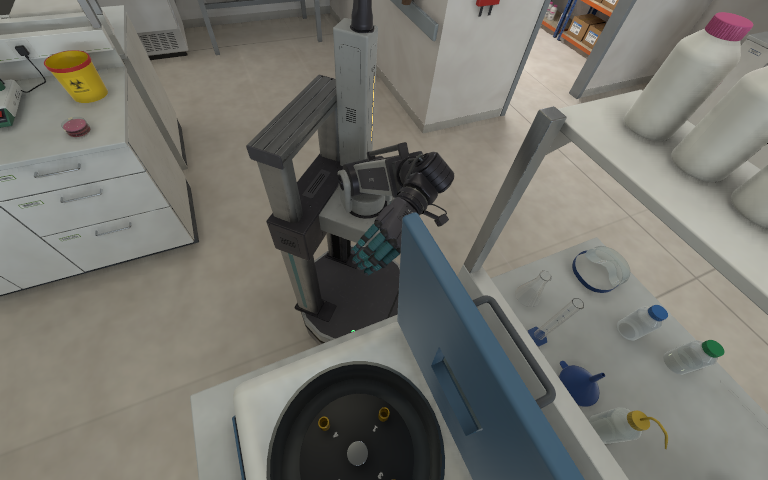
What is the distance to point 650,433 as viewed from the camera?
945 mm

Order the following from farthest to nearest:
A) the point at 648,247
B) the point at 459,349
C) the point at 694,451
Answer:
the point at 648,247 → the point at 694,451 → the point at 459,349

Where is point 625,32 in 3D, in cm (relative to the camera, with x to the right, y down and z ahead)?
(228.0, -195.9, 318.8)

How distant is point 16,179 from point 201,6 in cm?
277.2

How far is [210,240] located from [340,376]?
6.092 feet

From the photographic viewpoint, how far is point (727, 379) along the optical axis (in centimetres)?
104.9

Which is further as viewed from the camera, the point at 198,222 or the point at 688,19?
the point at 688,19

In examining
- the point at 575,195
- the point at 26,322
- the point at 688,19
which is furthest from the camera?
the point at 688,19

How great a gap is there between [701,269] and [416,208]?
2.845m

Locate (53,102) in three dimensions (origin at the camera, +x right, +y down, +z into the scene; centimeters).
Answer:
(-159.0, -66.2, 162.5)

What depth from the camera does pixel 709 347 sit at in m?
0.945

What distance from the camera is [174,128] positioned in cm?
264.2

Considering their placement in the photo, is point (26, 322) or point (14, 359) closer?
point (14, 359)

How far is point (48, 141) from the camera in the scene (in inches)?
57.75

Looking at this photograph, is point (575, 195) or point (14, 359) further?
point (575, 195)

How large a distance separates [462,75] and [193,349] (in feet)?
9.078

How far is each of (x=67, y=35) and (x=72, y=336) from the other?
1.551 m

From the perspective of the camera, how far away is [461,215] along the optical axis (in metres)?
2.570

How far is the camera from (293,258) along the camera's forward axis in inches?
53.16

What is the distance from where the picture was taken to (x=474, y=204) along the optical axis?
8.680ft

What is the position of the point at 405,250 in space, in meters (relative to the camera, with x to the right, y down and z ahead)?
(0.032, 0.015, 0.498)

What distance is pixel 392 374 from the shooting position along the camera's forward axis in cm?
75.9

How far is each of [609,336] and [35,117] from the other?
8.337ft
